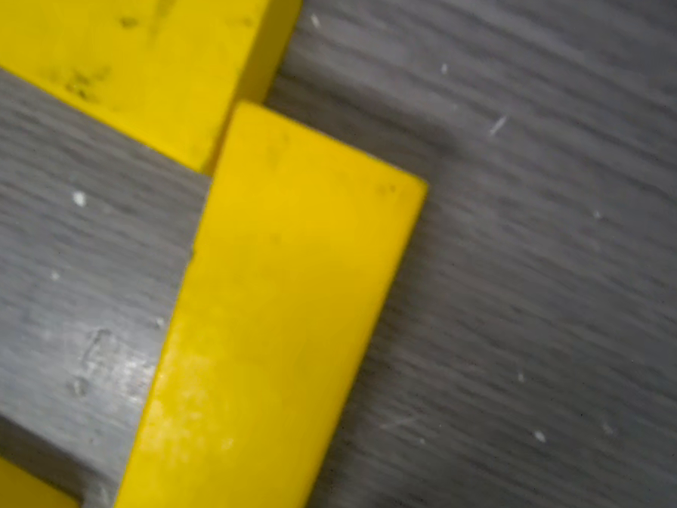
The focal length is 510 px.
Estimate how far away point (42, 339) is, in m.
0.094
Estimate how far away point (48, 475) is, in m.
0.099
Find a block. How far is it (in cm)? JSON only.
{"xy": [309, 213], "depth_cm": 7.4}
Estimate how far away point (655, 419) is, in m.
0.087
